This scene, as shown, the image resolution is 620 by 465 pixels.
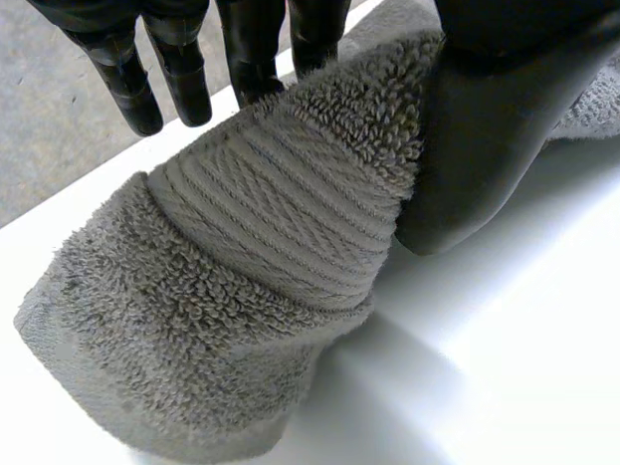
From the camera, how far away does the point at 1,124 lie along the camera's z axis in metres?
0.550

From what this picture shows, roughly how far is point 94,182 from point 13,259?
15.6cm

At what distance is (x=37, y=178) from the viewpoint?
23.35 inches

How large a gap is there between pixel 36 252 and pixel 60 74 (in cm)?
27.5

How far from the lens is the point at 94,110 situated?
23.86 inches

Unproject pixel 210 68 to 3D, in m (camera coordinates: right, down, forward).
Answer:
(-0.174, -0.287, 0.683)

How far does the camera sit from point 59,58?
0.562m

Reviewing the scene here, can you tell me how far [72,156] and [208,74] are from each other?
26.3 cm

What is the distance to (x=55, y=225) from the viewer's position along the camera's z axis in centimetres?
51.3

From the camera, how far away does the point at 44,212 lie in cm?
56.6

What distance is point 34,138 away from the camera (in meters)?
0.575

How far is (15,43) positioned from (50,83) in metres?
0.058

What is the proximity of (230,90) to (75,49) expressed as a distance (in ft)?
0.763

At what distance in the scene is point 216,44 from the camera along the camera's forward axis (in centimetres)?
67.4

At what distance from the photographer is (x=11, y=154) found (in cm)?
56.7

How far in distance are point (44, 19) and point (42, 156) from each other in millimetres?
190

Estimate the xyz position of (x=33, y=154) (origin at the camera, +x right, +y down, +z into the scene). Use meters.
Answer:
(-0.413, -0.116, 0.581)

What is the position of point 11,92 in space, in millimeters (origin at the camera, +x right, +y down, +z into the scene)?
(-417, -196, 544)
